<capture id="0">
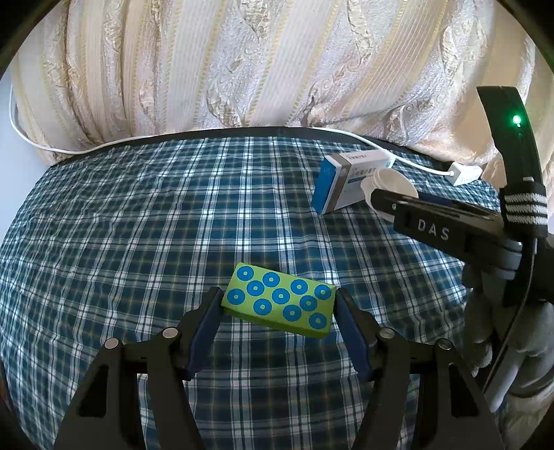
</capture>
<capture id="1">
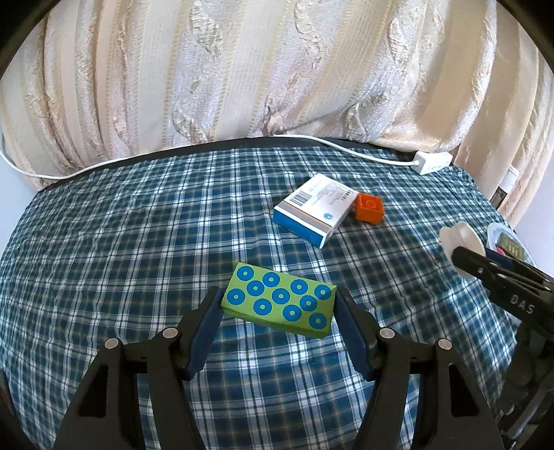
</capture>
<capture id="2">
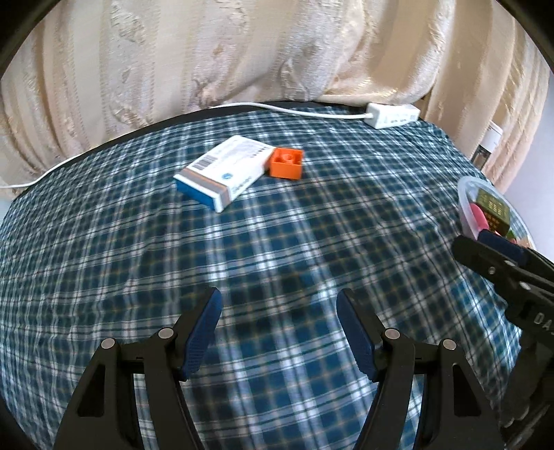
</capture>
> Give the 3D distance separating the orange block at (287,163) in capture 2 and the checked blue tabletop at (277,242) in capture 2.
9.1cm
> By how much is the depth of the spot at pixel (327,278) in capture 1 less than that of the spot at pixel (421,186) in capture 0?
9.7cm
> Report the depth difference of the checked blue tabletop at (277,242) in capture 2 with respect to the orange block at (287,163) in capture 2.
-3.8cm
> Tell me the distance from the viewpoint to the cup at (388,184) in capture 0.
18.3cm
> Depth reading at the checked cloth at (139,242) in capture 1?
20.7cm
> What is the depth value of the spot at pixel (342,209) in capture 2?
20.3cm
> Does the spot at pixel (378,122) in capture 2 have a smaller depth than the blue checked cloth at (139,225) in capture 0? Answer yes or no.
no
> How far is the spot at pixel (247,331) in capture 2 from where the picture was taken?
13.2cm
